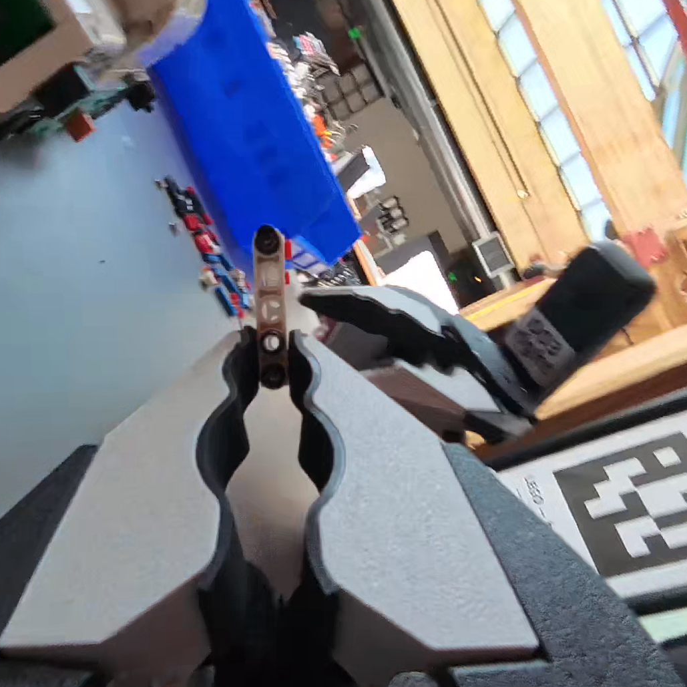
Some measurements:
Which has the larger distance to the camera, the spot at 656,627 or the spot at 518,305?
the spot at 518,305
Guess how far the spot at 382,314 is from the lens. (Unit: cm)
27.7 centimeters
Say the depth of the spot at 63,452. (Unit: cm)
16.3 centimeters
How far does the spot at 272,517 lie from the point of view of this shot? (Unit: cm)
29.8 centimeters
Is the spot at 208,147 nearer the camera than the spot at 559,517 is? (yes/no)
yes
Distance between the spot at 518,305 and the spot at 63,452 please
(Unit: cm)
519.2 centimeters
